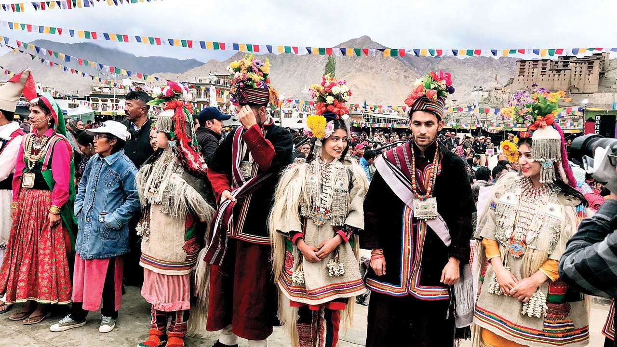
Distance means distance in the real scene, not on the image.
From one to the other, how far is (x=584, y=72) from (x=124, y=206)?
3236 inches

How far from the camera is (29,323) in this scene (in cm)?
416

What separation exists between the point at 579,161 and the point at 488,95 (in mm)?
81501

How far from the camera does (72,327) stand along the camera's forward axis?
13.4ft

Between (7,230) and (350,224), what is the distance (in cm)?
390

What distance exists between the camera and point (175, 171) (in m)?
3.73

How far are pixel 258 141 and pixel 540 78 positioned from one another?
262 ft

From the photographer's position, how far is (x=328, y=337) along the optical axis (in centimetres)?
333

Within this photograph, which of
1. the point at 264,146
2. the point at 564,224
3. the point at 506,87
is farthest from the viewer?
the point at 506,87

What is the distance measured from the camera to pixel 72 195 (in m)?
4.36

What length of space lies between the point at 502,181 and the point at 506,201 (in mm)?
205

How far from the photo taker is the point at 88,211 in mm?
3924

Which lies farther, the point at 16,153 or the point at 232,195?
the point at 16,153

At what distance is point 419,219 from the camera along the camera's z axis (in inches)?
111

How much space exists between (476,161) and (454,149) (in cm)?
278

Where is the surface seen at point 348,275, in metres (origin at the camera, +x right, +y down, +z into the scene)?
(0.30, 0.75, 3.07)

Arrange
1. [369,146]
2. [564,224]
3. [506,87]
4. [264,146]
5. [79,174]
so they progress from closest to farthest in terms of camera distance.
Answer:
[564,224] → [264,146] → [79,174] → [369,146] → [506,87]

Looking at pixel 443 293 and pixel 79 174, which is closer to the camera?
pixel 443 293

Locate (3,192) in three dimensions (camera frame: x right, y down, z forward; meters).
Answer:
(-3.35, 0.21, 4.57)

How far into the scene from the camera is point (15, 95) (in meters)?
4.75

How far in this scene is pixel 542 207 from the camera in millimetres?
2742

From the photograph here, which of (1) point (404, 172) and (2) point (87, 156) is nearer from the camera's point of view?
(1) point (404, 172)

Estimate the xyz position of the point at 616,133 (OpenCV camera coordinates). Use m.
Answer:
(2.52, -0.33, 3.40)
